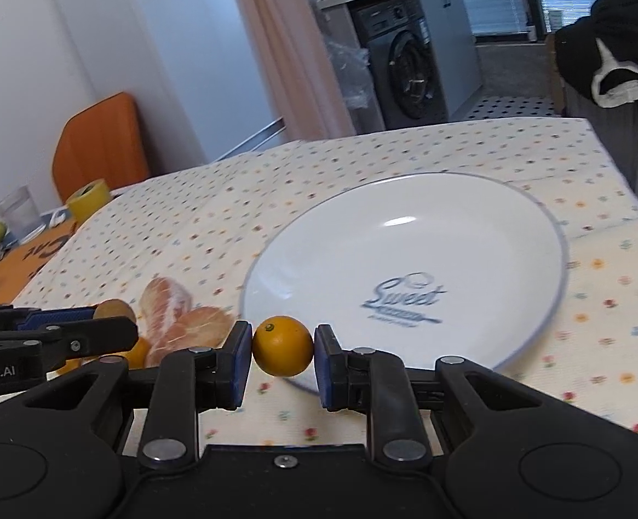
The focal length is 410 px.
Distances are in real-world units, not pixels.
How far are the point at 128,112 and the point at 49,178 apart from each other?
0.452 meters

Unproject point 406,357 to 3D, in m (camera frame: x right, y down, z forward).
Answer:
(0.051, 0.057, 0.228)

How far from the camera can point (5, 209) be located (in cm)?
63.9

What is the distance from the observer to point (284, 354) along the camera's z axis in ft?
0.434

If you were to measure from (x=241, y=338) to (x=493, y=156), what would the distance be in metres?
0.357

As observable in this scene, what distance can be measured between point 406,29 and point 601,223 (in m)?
1.787

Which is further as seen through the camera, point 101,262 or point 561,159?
point 101,262

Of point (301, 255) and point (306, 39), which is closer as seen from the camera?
point (301, 255)

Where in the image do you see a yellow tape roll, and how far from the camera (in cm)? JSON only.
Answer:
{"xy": [88, 201], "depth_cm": 59.9}

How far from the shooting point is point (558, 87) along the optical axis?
1.878 metres

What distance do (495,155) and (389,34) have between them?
58.87 inches

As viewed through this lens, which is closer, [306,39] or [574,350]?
[574,350]

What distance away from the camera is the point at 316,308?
281mm

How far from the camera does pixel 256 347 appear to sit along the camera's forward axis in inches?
5.35

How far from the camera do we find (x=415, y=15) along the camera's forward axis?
5.648 feet

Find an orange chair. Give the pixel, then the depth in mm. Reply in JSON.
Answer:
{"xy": [97, 143], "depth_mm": 1186}

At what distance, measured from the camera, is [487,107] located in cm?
230.7

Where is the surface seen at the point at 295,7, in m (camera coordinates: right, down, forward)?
(-0.061, -0.809, 1.135)

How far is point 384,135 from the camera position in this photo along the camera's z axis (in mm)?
513
